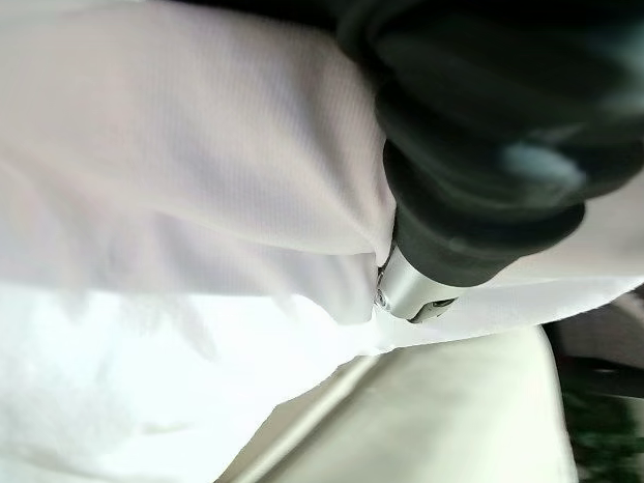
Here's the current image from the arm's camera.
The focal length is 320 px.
Does the spot at pixel (x=533, y=158) lie beyond 8 centimeters of the camera?
(A) No
(B) Yes
(A)
Does the spot at pixel (x=398, y=308) lie beyond 20 centimeters of the camera?
(A) Yes
(B) No
(B)
Does the spot at pixel (x=428, y=250) lie beyond 4 centimeters of the camera?
(A) No
(B) Yes
(B)
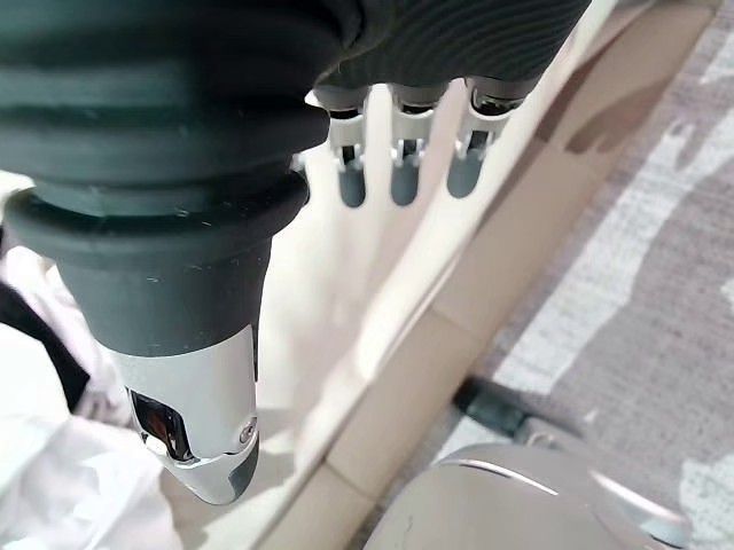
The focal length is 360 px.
Does the spot at pixel (x=369, y=54) lie beyond 3 centimeters of the camera?
(A) No
(B) Yes
(B)
Does the spot at pixel (x=366, y=320) lie beyond 40 centimeters of the camera?
(A) No
(B) Yes
(A)
Does the spot at pixel (x=509, y=270) lie beyond 16 centimeters of the camera?
(A) Yes
(B) No
(A)
